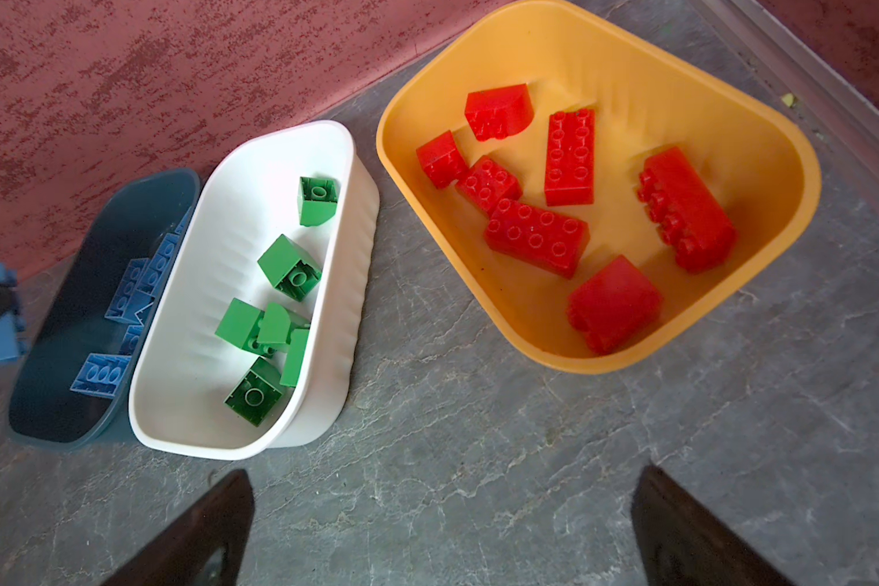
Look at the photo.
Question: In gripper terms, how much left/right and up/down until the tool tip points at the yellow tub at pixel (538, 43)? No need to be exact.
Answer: It needs 0.08 m to the right and 0.10 m up.

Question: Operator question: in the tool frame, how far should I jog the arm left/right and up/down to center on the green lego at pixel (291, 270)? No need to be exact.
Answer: The sideways and vertical offset from the gripper's axis to the green lego at pixel (291, 270) is 0.11 m to the left and 0.05 m down.

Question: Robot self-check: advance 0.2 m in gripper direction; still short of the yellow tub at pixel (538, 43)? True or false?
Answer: True

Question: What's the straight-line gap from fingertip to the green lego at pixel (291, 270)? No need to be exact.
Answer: Roughly 0.26 m.

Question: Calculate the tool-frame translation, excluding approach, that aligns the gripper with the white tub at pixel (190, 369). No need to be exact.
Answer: The alignment correction needed for the white tub at pixel (190, 369) in the gripper's own frame is 0.20 m to the left and 0.13 m down.

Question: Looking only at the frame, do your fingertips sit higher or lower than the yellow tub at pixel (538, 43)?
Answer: In the frame, the fingertips appear lower than the yellow tub at pixel (538, 43).

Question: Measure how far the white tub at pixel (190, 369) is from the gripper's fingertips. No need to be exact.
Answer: Estimated at 0.31 m.

